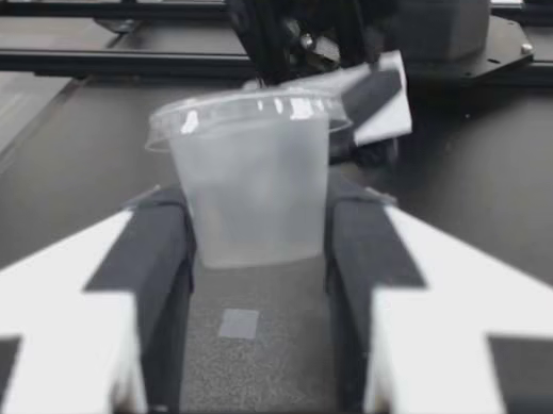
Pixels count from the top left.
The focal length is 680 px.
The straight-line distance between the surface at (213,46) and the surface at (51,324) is 26 in.
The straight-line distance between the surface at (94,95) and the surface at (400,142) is 11 in.
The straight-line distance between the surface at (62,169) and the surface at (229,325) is 8 in.
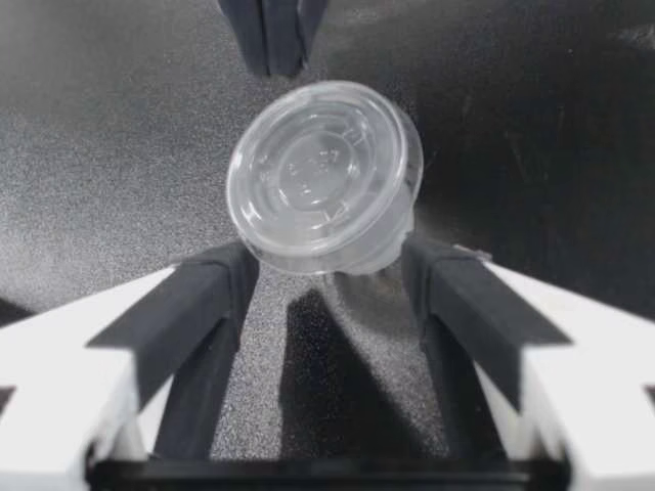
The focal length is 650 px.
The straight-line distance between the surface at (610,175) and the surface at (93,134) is 6 in.
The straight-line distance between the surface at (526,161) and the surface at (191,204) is 4 in.
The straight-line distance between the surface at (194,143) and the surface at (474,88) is 3 in.
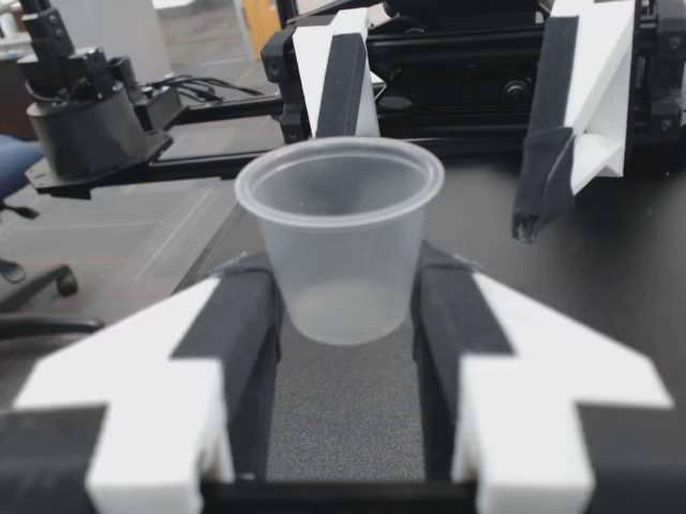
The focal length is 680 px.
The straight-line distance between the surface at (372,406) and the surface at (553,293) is 6 in.
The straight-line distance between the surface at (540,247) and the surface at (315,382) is 8 in.
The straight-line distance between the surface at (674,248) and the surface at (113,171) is 20 in.
